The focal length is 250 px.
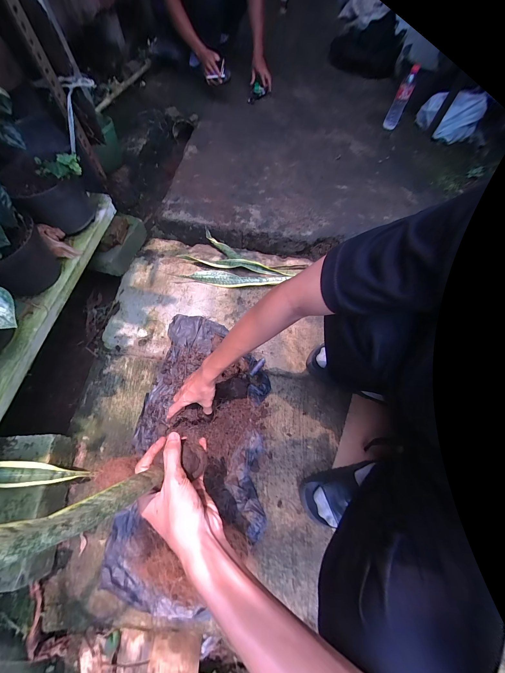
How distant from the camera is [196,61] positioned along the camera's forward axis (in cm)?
132.7

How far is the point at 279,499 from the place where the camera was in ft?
1.910

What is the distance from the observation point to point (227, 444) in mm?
600

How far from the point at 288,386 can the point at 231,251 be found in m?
0.510

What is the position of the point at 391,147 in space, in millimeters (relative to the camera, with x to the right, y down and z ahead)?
(675, -919, 1193)

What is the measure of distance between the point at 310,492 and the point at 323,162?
4.130 feet

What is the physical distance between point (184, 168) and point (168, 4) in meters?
1.293

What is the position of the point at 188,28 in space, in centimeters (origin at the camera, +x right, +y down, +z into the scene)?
(-36.4, -174.2, 138.8)

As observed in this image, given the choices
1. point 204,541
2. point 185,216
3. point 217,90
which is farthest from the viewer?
point 217,90

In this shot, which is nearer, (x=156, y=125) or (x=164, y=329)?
(x=164, y=329)

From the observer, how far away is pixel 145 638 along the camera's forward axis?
496 millimetres

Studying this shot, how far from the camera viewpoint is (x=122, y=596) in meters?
0.486

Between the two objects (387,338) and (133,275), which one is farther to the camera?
(133,275)

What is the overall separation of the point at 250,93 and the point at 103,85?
0.953 m

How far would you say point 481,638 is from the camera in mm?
218

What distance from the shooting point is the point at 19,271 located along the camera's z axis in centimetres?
56.6

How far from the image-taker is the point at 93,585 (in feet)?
1.629

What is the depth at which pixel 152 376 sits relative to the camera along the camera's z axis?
0.682m

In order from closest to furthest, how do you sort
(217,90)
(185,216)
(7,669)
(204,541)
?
(204,541) → (7,669) → (185,216) → (217,90)

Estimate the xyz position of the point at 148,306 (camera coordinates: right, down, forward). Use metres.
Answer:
(-0.332, -0.097, 0.784)

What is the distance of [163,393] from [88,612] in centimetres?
43.8

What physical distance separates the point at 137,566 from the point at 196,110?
6.918ft

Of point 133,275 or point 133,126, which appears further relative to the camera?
point 133,126
